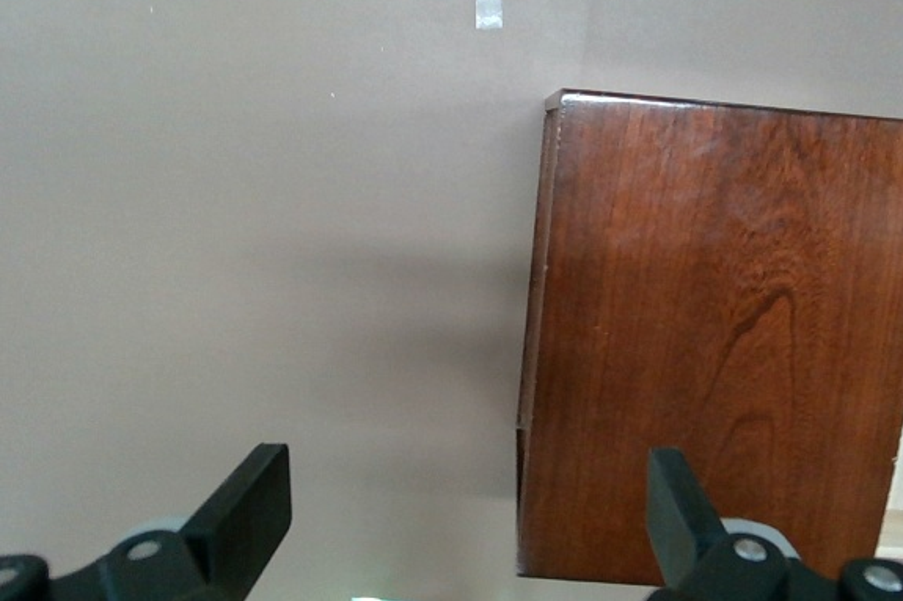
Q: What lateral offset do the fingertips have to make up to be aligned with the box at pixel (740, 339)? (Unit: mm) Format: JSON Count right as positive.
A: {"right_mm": 164}
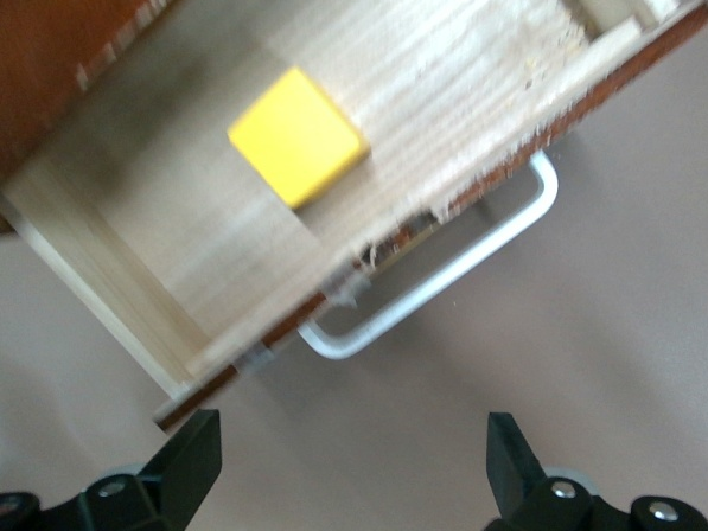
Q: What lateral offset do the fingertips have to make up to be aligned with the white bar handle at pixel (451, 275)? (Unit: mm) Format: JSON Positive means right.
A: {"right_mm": 48}
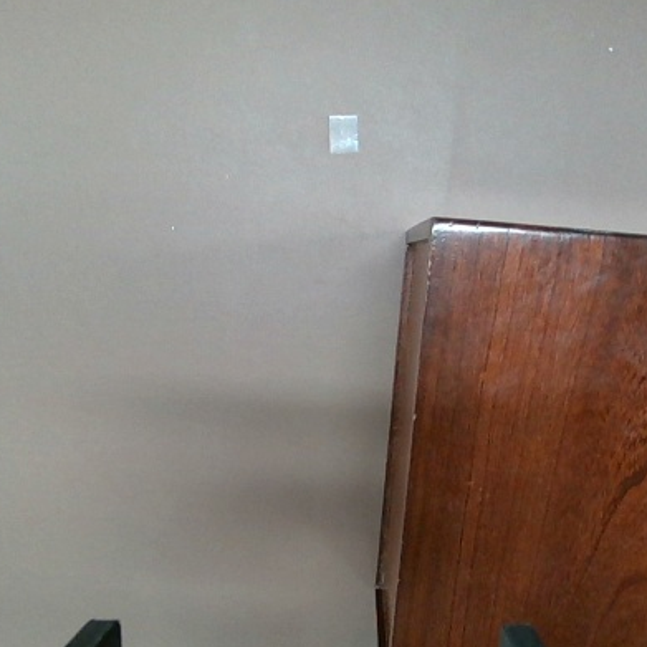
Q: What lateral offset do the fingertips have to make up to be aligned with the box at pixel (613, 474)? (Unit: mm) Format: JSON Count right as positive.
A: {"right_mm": 166}
